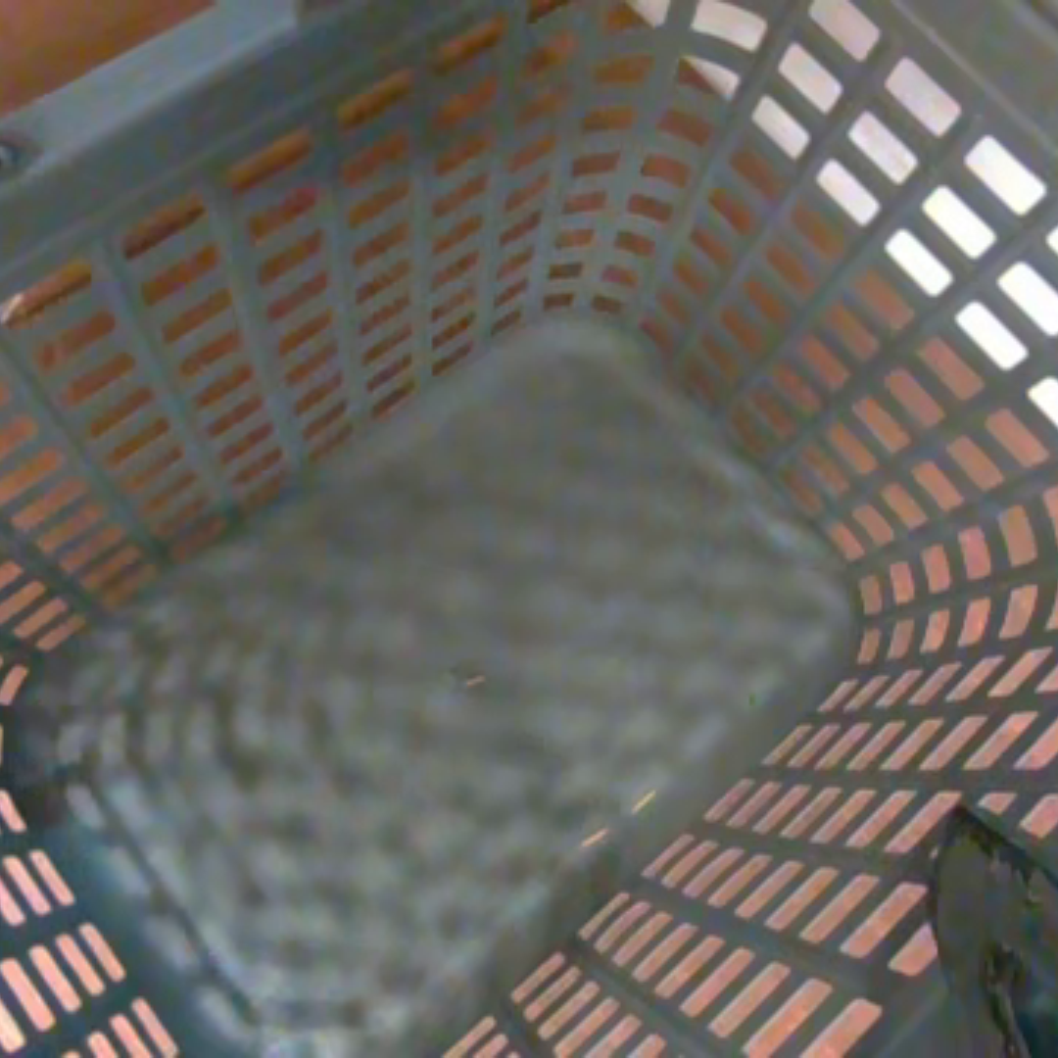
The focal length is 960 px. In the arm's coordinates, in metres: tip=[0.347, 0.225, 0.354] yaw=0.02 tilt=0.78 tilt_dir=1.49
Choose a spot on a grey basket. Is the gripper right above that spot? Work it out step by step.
Grey basket: pixel (1000, 292)
Where the gripper would land: (393, 855)
Error right in the picture ≈ 0.187 m
Error up in the picture ≈ 0.173 m
Picture right, in the arm's axes = (cos(yaw), sin(yaw)) = (cos(0.02), sin(0.02)) = (1.000, 0.020)
Picture up, in the arm's axes = (-sin(yaw), cos(yaw)) = (-0.020, 1.000)
Move = error right × picture right + error up × picture up = 0.187 × (1.000, 0.020) + 0.173 × (-0.020, 1.000) = (0.184, 0.177) m
New position = tip + move = (0.347, 0.225) + (0.184, 0.177) = (0.531, 0.402) m
Distance to move = √(0.184² + 0.177²) = 0.255 m
Lined up (within 0.02 m)? 0.255 ≥ 0.02, so no
